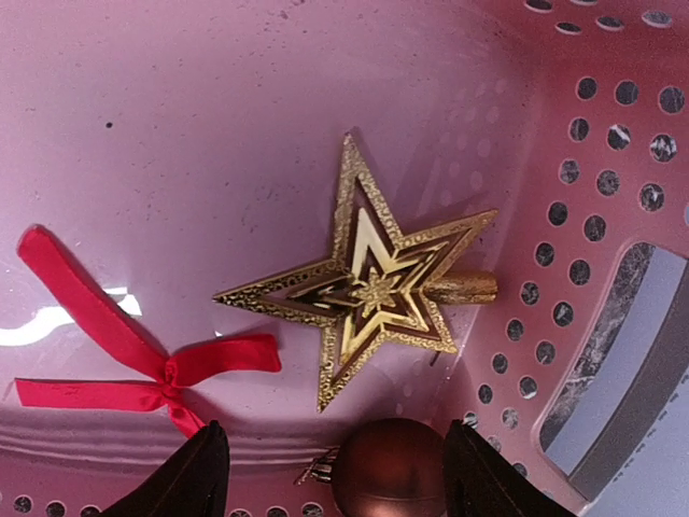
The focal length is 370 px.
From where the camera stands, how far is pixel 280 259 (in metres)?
0.105

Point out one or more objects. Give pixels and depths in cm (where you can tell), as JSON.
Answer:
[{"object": "gold filigree star", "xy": [371, 291], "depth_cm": 11.6}, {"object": "pink basket", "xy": [215, 129], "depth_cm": 8.6}, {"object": "bronze-brown ball", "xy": [390, 472]}, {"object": "red ribbon bow", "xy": [129, 361], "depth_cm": 10.0}]

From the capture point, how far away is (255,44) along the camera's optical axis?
81mm

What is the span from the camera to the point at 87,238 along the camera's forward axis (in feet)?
0.277

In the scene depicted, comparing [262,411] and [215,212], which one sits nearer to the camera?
[215,212]

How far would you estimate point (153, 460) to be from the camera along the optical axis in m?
0.120

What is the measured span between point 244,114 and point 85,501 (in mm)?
157

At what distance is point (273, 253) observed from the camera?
0.104 m

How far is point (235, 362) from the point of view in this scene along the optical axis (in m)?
0.111

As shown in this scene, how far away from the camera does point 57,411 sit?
9.9cm

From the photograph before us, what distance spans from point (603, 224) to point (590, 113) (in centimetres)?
3.7

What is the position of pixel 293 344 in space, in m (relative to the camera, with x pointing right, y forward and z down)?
(-0.013, 0.117, 0.027)

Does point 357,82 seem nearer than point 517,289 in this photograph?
Yes

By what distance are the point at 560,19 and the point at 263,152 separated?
0.327ft

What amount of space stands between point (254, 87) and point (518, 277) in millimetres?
109

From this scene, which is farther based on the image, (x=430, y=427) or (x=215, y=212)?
(x=430, y=427)

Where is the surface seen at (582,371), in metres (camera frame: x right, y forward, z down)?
(0.082, 0.099, 0.037)

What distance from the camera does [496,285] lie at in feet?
0.421
